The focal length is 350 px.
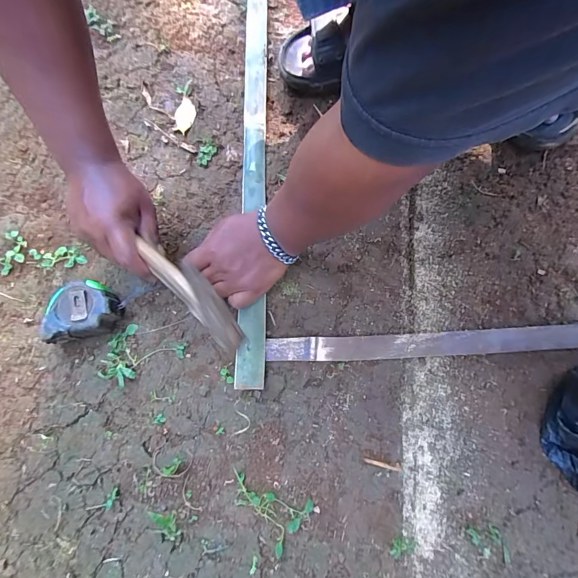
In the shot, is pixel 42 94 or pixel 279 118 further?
pixel 279 118

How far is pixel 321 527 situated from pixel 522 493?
0.223 meters

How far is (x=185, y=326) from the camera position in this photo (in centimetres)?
44.8

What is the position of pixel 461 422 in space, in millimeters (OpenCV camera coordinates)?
(199, 154, 388)

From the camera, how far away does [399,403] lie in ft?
1.316

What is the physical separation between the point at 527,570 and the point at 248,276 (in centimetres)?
43.3

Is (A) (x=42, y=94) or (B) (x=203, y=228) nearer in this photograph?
(A) (x=42, y=94)

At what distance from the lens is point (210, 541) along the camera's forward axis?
374 millimetres

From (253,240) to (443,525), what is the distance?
0.376m

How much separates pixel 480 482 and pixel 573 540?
0.348 feet

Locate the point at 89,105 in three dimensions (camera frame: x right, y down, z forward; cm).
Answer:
(-19.7, -18.1, 36.8)

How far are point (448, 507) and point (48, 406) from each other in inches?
18.63

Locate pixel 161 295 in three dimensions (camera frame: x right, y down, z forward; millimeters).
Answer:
(-162, 9, 461)

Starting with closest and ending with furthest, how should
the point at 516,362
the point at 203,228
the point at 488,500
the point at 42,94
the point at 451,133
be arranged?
the point at 451,133 → the point at 42,94 → the point at 488,500 → the point at 516,362 → the point at 203,228

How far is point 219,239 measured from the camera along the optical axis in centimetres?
40.1

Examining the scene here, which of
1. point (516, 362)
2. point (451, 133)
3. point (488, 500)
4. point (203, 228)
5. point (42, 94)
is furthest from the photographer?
point (203, 228)

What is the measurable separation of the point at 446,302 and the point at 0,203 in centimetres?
62.6

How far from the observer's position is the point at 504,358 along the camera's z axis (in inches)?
16.09

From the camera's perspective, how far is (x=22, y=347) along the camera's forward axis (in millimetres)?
455

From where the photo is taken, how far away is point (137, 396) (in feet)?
1.405

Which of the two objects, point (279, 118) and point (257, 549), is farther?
point (279, 118)

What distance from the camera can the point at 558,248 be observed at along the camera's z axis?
1.456ft

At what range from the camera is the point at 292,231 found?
1.184 feet
